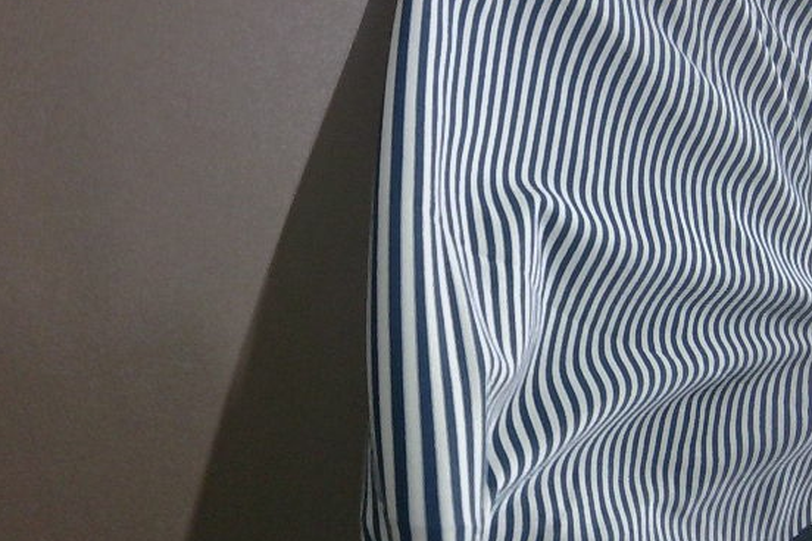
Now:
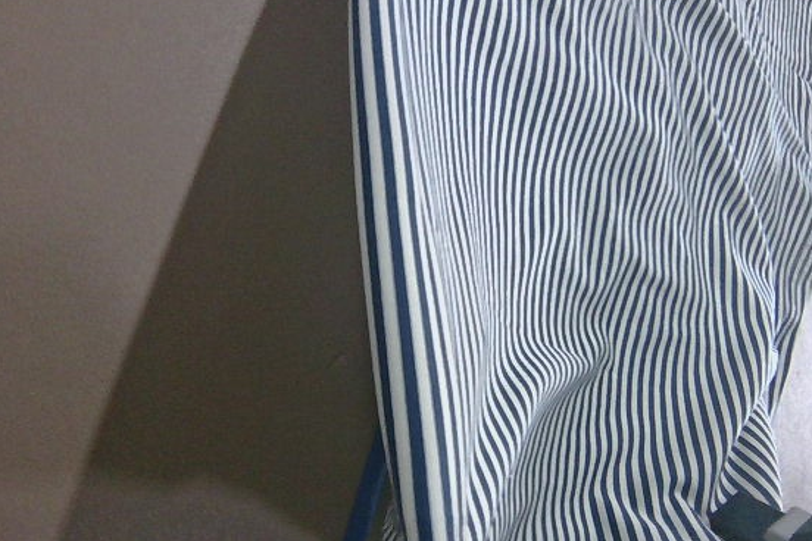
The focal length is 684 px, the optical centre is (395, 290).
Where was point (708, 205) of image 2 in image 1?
out of view
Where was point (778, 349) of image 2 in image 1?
out of view
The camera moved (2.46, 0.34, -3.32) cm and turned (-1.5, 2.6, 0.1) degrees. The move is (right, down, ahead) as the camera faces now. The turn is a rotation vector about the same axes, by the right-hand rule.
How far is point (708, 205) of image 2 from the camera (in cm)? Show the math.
In image 1: out of view, so can't triangulate
Depth ≈ 37.9 cm
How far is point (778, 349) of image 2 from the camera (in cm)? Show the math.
In image 1: out of view, so can't triangulate
Depth ≈ 42.4 cm
